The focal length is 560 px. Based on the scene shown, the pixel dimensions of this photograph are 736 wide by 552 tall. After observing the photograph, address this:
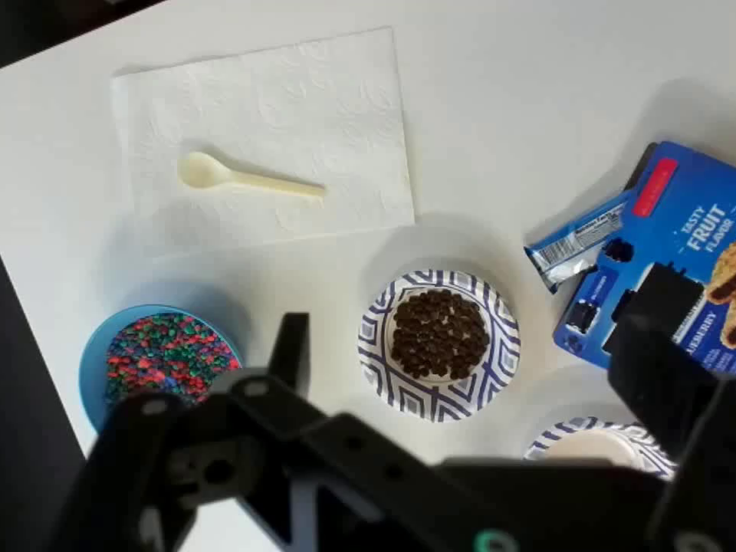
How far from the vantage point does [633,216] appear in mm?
494

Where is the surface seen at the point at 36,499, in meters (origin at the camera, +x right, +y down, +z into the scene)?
(-0.609, 0.411, 1.015)

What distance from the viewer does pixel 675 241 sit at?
0.49m

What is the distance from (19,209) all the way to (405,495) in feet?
2.11

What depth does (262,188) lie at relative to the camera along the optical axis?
1.808 ft

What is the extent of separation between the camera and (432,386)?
0.57 m

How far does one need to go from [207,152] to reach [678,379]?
50.0 cm

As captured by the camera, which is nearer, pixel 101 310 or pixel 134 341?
pixel 134 341

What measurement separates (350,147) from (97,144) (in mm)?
259

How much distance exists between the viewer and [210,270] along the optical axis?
57.6cm

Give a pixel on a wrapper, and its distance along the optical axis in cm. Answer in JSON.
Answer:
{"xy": [578, 241], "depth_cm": 51.4}

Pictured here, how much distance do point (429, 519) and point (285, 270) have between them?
504mm

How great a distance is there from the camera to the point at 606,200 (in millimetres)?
517

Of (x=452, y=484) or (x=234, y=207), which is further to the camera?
(x=234, y=207)

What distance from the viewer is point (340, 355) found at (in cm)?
57.8

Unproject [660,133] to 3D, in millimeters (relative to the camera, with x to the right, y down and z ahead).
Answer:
(255, -124, 501)

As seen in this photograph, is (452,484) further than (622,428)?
No

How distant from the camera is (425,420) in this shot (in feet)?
1.91

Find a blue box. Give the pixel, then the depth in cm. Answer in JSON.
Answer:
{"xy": [694, 260], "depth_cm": 49.0}
